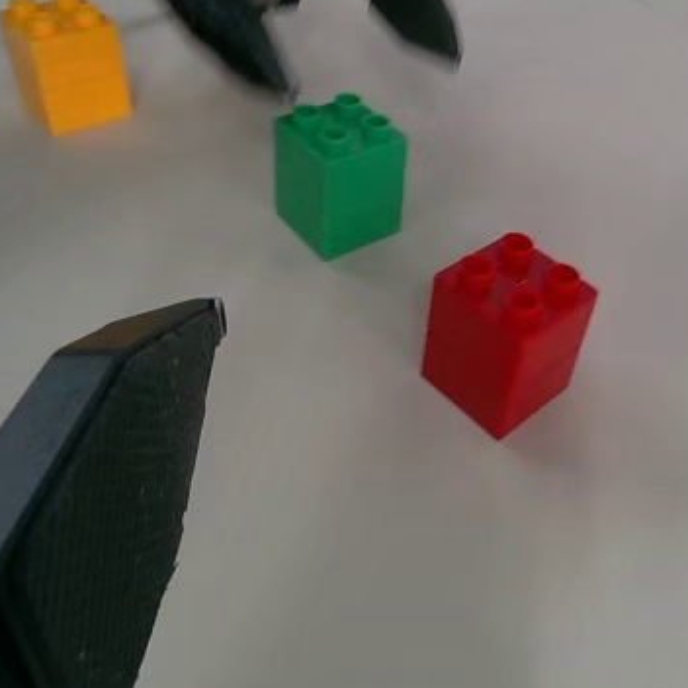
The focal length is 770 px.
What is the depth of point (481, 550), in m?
0.182
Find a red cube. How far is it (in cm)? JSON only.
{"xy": [511, 309], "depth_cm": 19.0}
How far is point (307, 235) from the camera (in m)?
0.260
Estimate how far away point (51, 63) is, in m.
0.277
